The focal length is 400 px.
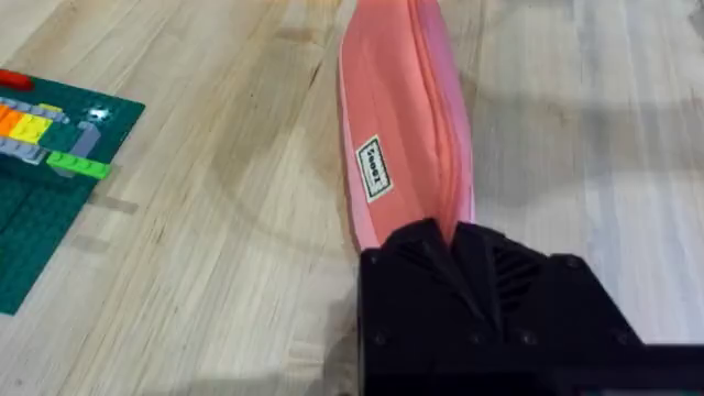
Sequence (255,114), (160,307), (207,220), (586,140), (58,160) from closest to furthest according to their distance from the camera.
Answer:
(58,160) < (160,307) < (207,220) < (255,114) < (586,140)

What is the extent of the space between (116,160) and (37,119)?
6.2 cm

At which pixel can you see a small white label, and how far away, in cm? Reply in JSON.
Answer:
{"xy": [374, 166], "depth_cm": 22.9}

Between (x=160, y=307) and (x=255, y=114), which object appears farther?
(x=255, y=114)

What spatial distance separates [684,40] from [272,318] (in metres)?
0.484

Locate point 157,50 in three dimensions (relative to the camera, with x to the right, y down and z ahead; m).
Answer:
(-0.158, -0.125, 0.330)

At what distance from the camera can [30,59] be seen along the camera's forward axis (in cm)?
31.3

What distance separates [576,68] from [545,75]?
0.037 m

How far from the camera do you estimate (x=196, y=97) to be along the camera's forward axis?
0.312 m

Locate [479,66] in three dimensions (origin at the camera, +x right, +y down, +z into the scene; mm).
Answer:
(117, -122, 360)

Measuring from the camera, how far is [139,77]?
0.315 m

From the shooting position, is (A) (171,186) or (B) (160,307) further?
(A) (171,186)

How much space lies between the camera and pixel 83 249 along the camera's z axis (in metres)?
0.248

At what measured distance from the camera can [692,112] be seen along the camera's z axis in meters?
0.360

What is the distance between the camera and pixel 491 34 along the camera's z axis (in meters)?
0.382

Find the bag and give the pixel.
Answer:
[402, 121]

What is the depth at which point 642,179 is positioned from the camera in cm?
31.8

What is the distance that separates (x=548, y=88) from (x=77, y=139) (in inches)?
14.16

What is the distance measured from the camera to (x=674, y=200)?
1.023 ft
